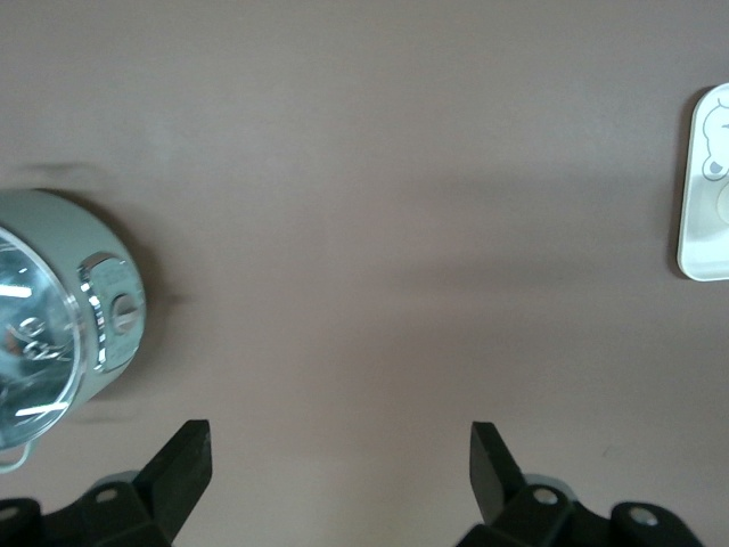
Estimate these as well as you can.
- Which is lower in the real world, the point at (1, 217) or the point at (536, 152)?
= point at (536, 152)
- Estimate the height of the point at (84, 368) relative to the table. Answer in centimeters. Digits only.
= 12.9
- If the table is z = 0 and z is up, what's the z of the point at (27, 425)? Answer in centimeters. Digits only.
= 11.0
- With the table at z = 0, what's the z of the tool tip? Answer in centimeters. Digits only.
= 36.8
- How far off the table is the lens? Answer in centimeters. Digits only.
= 51.3
